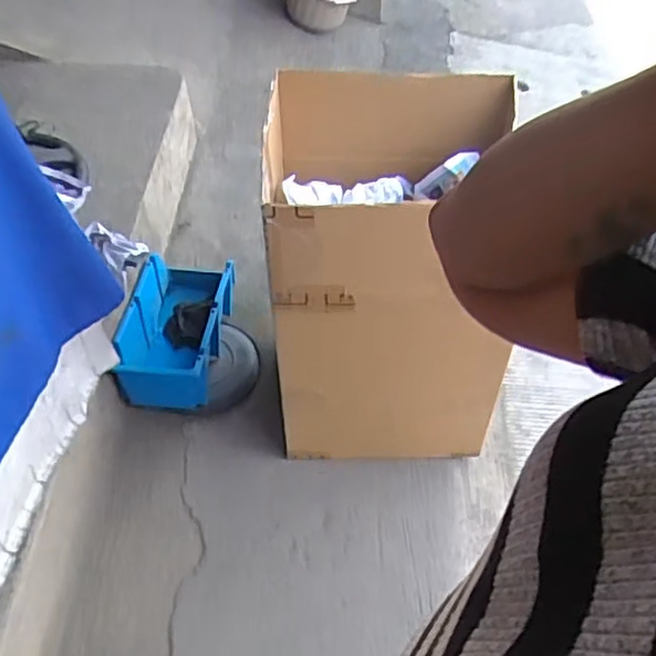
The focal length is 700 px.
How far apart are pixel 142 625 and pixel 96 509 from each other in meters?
0.256

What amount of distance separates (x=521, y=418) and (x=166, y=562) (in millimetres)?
933

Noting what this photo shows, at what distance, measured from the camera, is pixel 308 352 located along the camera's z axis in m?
1.293

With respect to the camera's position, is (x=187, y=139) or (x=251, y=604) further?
(x=187, y=139)

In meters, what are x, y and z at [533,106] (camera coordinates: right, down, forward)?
(0.769, -0.826, 2.588)

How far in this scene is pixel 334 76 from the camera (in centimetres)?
122.4

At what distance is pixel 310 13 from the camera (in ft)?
8.850

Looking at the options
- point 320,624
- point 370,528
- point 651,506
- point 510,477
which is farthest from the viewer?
point 510,477

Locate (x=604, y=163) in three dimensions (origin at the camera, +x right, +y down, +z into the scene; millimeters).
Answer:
(102, -61, 254)

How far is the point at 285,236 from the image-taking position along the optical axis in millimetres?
1089

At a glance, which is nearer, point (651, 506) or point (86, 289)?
point (651, 506)

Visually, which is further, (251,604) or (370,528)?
(370,528)

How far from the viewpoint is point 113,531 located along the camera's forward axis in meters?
1.488

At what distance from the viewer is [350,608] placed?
1.341m

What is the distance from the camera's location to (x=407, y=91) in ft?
4.116

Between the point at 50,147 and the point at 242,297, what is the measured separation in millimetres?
647

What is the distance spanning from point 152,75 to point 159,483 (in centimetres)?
134.9

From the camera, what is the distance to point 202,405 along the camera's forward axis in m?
1.715

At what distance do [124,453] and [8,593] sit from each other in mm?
440

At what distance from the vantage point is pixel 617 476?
0.238 metres

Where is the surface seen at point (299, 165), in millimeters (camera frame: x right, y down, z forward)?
(-58, -333, 1439)

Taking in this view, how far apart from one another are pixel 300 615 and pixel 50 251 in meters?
0.806

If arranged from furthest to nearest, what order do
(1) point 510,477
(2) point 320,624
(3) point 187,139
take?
1. (3) point 187,139
2. (1) point 510,477
3. (2) point 320,624
